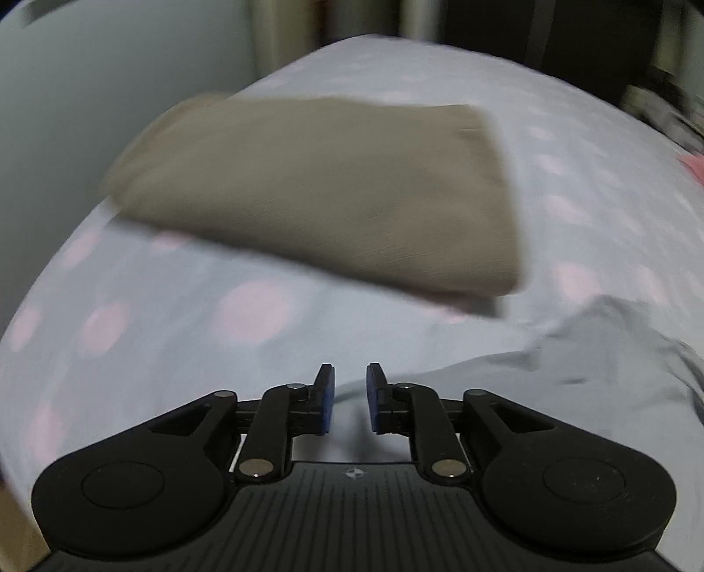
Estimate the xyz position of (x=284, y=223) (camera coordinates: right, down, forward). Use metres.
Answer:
(-0.064, -0.064, 0.287)

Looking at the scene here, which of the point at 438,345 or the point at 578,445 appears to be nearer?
the point at 578,445

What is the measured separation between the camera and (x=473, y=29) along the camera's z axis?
59.73 inches

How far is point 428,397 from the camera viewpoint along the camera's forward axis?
3.95 inches

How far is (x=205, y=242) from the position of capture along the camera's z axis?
339 mm

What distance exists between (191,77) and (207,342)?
1.536m

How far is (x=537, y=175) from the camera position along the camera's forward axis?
1.572ft

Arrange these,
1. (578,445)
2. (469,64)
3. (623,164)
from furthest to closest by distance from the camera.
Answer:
1. (469,64)
2. (623,164)
3. (578,445)

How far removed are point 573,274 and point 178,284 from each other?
46.2 centimetres

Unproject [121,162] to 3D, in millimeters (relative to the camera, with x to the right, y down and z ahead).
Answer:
(-309, -173, 326)

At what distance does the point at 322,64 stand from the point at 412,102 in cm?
35.1

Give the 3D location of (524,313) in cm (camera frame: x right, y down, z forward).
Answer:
(17.5, 2.0, 31.1)

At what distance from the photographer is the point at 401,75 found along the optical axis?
0.721m

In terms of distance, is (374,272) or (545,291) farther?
(545,291)

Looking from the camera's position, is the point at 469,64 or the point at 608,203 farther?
the point at 469,64

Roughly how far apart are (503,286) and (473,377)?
0.083m

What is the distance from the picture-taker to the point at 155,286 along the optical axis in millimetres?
304

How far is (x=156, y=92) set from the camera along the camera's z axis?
103.7 cm

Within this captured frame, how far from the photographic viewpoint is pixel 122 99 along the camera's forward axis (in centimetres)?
90.4

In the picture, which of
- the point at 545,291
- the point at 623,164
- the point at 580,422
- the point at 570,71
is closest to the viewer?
the point at 580,422

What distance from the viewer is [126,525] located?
0.120 ft

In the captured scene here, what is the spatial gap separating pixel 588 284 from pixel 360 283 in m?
0.293

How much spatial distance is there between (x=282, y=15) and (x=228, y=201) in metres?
1.944
